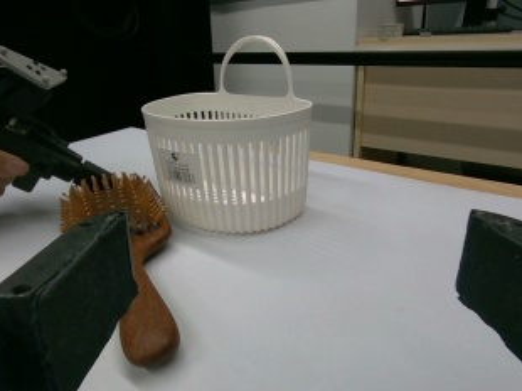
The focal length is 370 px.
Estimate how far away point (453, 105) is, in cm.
127.8
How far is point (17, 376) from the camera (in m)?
0.06
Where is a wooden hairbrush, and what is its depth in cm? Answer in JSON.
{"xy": [125, 192], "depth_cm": 34.4}
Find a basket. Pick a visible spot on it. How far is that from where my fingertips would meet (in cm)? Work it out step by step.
Where the fingertips would meet: pixel (290, 223), depth ≈ 11.2 cm
Basket: pixel (229, 139), depth ≈ 27.9 cm
Forward = object depth − fingertip depth = 27.9 − 11.2 = 16.7 cm
Right of the fingertips ≈ -3.3 cm
Down from the fingertips ≈ -5.4 cm
Total distance = √(forward² + right² + down²) = √(16.7² + (-3.3)² + (-5.4)²) = 17.9 cm
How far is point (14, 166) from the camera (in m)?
0.31
